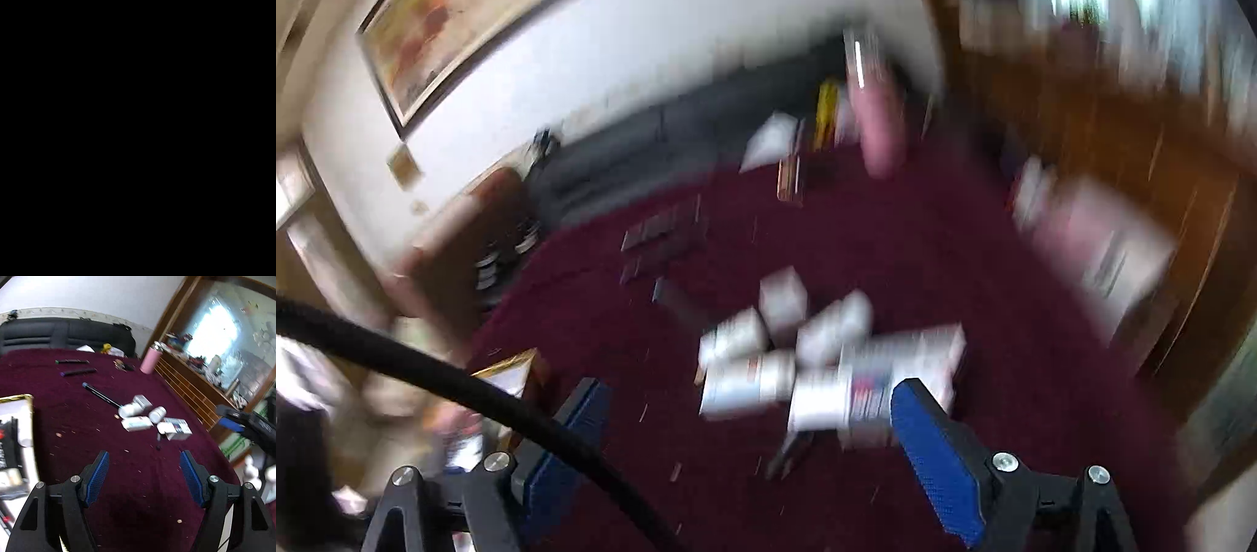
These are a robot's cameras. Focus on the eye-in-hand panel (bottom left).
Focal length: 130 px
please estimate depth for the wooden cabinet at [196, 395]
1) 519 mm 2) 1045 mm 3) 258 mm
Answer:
2) 1045 mm
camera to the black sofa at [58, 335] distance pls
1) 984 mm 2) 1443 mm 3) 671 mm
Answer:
1) 984 mm
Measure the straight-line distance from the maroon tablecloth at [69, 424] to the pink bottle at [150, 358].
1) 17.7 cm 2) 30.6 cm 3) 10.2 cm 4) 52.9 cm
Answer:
4) 52.9 cm
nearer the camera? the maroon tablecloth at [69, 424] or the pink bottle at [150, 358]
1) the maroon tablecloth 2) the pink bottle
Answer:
1) the maroon tablecloth
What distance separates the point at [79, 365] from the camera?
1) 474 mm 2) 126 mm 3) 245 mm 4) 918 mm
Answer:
1) 474 mm
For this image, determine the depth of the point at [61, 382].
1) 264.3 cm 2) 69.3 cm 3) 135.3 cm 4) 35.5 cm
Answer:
4) 35.5 cm
